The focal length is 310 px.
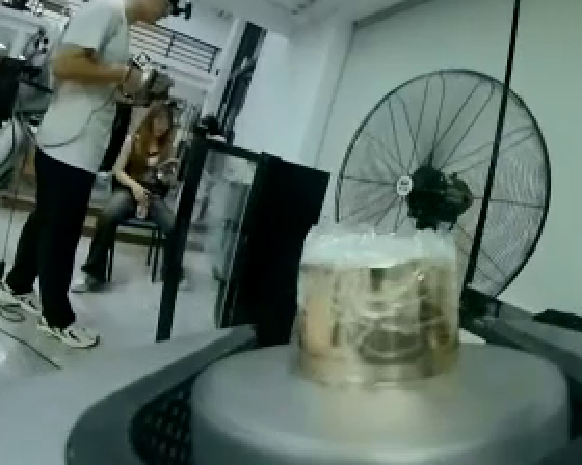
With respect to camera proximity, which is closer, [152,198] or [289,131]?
[152,198]

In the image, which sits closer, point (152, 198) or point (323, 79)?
point (152, 198)

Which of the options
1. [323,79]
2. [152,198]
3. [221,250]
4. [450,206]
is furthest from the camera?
[323,79]

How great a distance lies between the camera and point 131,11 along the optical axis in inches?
47.70

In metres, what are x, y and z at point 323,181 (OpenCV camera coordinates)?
(0.170, -0.275, 1.695)

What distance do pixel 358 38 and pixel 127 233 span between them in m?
2.948

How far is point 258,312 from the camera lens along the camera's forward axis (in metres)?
1.759

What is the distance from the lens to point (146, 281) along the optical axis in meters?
2.379

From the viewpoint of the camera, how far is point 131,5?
47.10 inches

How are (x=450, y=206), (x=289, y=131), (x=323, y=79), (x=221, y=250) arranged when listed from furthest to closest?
1. (x=289, y=131)
2. (x=323, y=79)
3. (x=221, y=250)
4. (x=450, y=206)

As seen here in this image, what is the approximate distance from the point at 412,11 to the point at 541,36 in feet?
4.185

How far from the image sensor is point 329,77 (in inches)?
112.54

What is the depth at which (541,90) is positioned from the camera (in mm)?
1141

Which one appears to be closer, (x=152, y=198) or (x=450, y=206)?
(x=450, y=206)

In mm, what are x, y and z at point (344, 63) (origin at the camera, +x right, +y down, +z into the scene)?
(484, -1719, 2858)

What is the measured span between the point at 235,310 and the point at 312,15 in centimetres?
330.8

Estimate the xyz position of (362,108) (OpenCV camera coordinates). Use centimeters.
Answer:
(59.6, -106.8, 251.8)

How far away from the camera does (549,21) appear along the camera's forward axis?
1.051m

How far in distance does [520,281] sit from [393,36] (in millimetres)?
2202

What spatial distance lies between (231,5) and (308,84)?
1.546 m

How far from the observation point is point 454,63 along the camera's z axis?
1.654 meters

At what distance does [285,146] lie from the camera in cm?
329.8

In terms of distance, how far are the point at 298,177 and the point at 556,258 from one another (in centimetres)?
132.3
